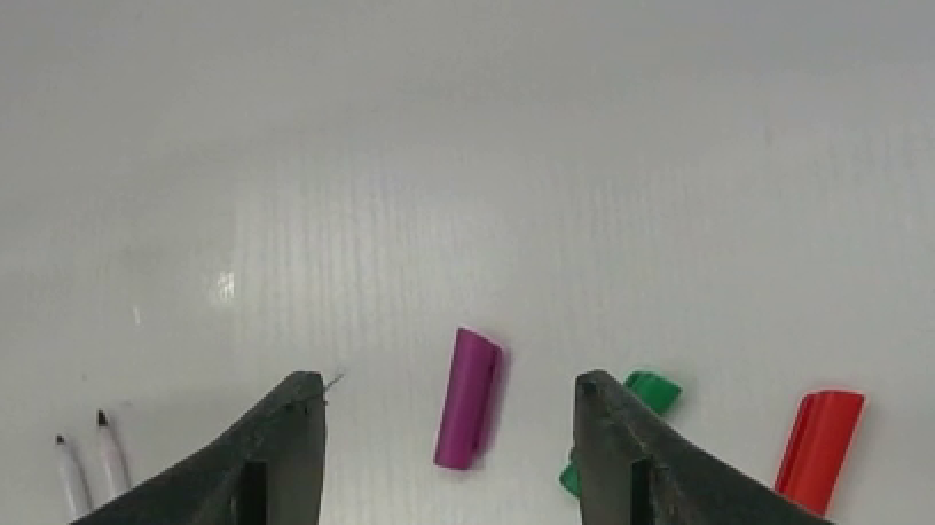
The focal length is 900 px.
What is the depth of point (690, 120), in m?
0.270
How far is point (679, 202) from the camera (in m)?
0.266
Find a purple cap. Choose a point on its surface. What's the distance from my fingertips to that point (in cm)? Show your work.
Where the fingertips would meet: pixel (448, 392), depth: about 15.0 cm
Purple cap: pixel (477, 358), depth: about 26.9 cm
Ahead = object depth - fingertip depth = 26.9 - 15.0 = 11.9 cm
Right of the fingertips: about 0.8 cm
Down from the fingertips: about 0.3 cm
Distance = sqrt(ahead^2 + right^2 + down^2) = sqrt(11.9^2 + 0.8^2 + 0.3^2) = 11.9 cm
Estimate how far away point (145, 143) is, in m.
0.346
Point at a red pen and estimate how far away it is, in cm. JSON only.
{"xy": [830, 416], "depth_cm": 23.1}
